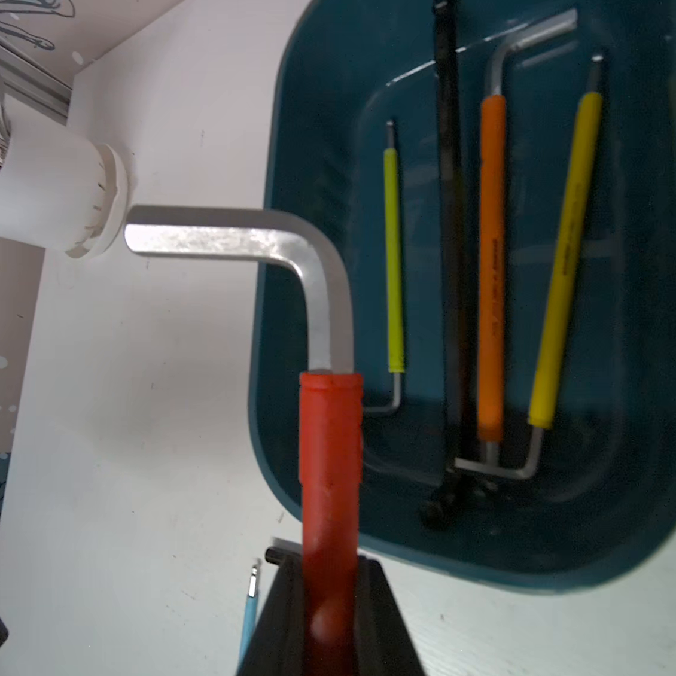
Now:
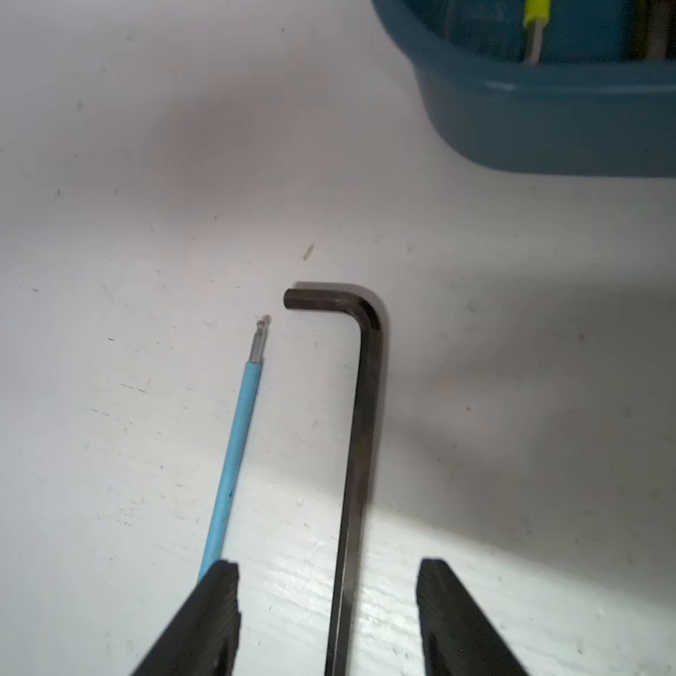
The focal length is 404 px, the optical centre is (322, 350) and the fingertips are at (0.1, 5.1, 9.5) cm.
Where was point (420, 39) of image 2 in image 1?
[267, 471]
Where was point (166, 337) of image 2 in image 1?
[204, 562]
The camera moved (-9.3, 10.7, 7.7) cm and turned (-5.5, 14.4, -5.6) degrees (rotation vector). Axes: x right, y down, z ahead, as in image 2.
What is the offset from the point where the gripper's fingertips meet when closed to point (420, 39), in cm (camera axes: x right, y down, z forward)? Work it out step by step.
Same point in image 1: (267, 471)
Lens distortion: small, but non-square pixels can throw off triangulation
Depth by eye ≈ 9.6 cm
Right of the camera ≈ 2.3 cm
Down from the camera ≈ -6.9 cm
From the fingertips = (right, down, depth) - fingertips = (2.3, -6.9, 9.6) - (0.1, 5.1, 9.5) = (2.2, -12.0, 0.1) cm
Would closing now pinch that exact spot? no
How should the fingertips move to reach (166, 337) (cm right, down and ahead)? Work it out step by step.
Same point in image 1: (204, 562)
Lens distortion: small, but non-square pixels can throw off triangulation
Depth by eye ≈ 18.9 cm
Right of the camera = (x - centre x) * depth / focal length = (166 - 322) * 18.9 / 404 = -7.3 cm
Down from the camera = (y - centre y) * depth / focal length = (337 - 350) * 18.9 / 404 = -0.6 cm
From the fingertips = (right, down, depth) - fingertips = (-7.3, -0.6, 18.9) - (0.1, 5.1, 9.5) = (-7.4, -5.7, 9.4) cm
Would closing now pinch that exact spot? no
